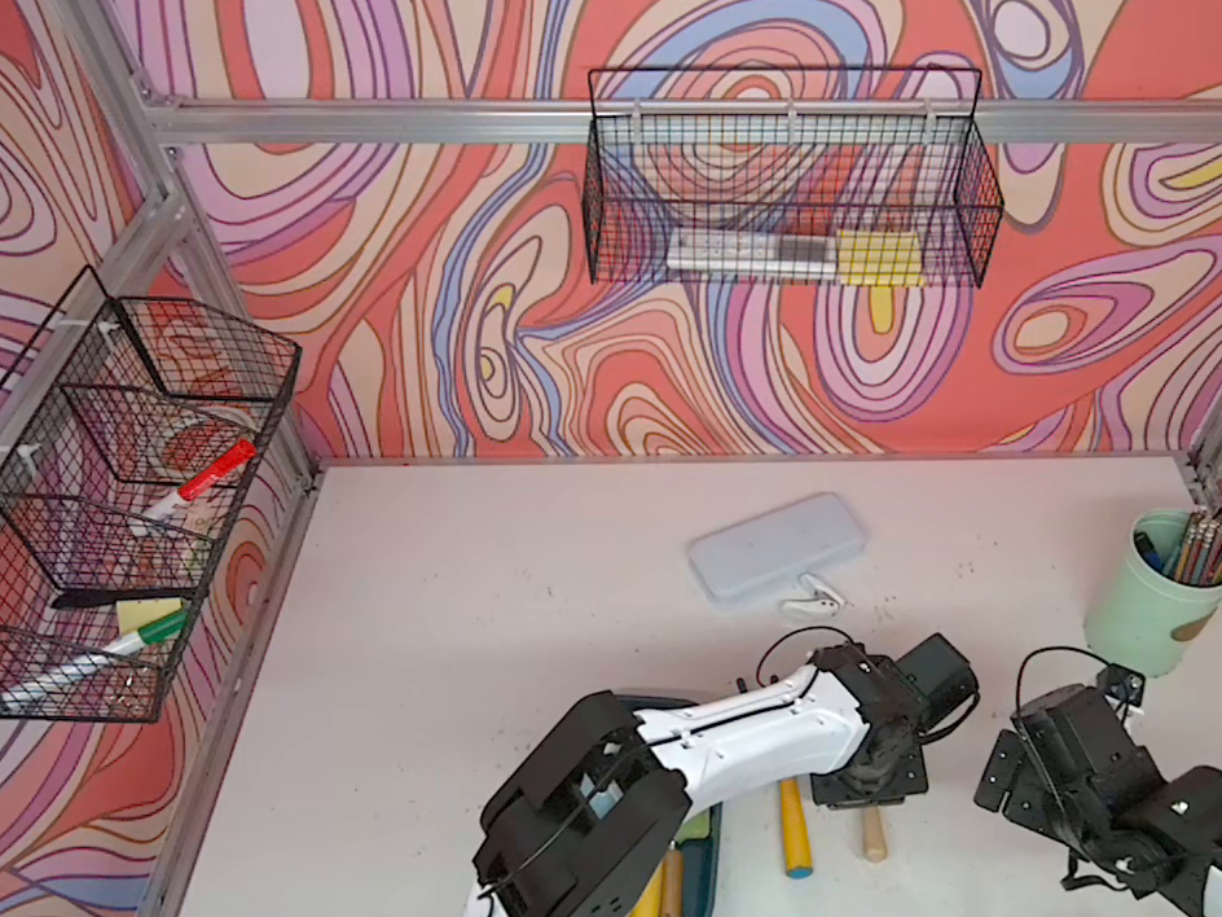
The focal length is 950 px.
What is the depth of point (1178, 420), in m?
1.239
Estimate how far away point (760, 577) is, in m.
1.084
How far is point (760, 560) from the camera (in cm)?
111.3
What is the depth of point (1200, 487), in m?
1.236
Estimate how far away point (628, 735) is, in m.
0.562
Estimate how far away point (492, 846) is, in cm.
56.7
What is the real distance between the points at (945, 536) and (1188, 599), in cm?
29.4
